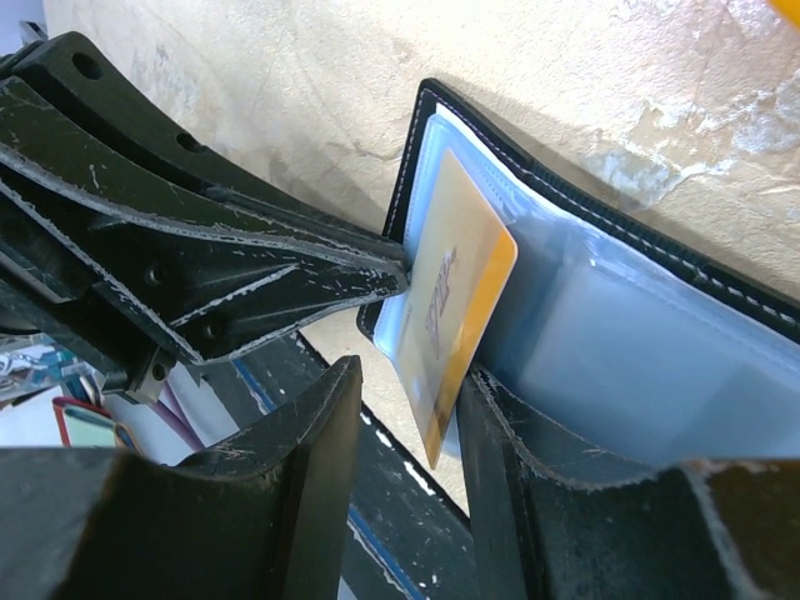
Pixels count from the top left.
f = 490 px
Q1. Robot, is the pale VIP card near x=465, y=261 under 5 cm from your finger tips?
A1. Yes

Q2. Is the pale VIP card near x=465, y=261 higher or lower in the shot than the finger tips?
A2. Higher

